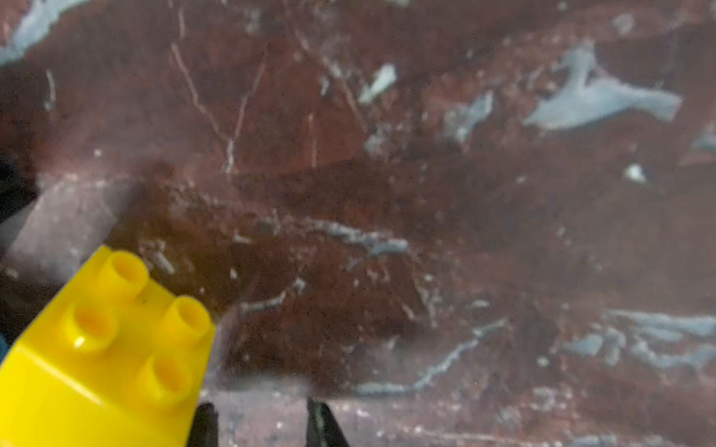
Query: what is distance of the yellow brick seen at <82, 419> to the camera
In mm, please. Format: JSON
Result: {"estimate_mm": 65}
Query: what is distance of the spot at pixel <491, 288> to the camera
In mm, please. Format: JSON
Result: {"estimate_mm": 103}
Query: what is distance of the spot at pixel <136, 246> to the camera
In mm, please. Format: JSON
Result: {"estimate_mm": 88}
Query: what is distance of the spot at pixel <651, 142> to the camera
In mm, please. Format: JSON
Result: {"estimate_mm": 94}
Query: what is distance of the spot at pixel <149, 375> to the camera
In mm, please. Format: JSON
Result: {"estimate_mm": 69}
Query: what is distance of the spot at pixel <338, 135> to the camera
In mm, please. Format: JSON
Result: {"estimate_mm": 85}
